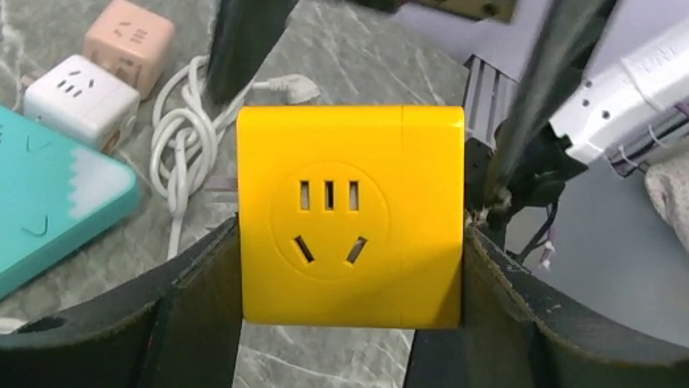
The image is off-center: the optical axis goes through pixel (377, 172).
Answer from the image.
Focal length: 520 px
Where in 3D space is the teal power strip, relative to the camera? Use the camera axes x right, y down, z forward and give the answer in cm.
(-23.0, 2.4, 33.2)
